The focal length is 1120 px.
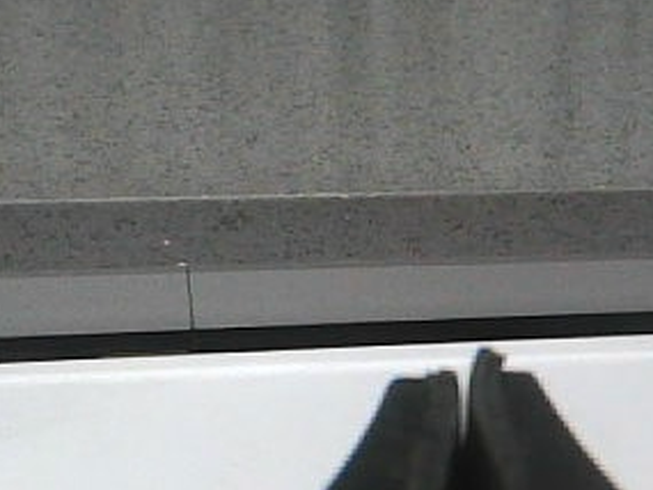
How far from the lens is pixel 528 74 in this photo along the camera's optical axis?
672mm

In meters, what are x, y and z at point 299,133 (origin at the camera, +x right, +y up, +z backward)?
(-0.015, 0.060, -0.610)

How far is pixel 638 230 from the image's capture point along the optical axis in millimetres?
567

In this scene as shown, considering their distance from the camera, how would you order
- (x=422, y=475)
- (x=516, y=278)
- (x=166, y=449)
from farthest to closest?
(x=516, y=278), (x=166, y=449), (x=422, y=475)

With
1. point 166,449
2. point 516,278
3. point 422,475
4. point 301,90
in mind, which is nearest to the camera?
point 422,475

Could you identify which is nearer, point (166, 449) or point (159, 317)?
point (166, 449)

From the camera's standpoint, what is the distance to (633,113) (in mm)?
625

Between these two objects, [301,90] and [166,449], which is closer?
[166,449]

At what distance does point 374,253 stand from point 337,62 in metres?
0.163

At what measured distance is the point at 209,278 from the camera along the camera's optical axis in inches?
23.14

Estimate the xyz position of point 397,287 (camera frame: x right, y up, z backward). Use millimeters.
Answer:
(38, -23, -598)

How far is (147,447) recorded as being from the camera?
0.552m

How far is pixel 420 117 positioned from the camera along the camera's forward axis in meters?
0.624

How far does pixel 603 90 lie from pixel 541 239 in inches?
5.23

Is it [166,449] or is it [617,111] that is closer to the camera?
[166,449]

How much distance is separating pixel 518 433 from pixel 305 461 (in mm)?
447

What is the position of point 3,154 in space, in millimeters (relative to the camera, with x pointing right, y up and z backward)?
(-162, 47, -594)

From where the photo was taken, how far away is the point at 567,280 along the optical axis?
597 mm

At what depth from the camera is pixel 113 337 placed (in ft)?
2.024

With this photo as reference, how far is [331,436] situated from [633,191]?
19.3 centimetres

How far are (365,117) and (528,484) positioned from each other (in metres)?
0.541

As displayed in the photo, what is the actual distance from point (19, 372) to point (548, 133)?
30.3 cm

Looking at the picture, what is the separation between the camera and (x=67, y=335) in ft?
2.010
